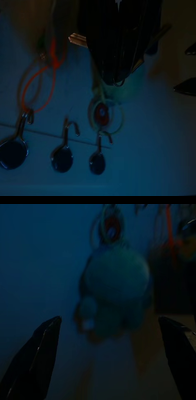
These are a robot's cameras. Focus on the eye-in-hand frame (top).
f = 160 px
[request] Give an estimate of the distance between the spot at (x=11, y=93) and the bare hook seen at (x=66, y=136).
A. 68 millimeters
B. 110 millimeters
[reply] A.
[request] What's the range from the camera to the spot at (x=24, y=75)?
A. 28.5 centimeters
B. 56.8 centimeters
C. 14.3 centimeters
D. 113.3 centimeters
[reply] C.
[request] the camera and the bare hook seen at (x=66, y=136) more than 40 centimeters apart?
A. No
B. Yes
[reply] A.
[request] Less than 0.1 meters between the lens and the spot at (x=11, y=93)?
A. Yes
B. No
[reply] B.
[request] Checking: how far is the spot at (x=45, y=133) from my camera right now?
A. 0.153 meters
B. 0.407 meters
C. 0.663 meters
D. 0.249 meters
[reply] A.
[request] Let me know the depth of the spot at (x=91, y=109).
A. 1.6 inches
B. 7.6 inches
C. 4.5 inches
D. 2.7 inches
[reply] B.
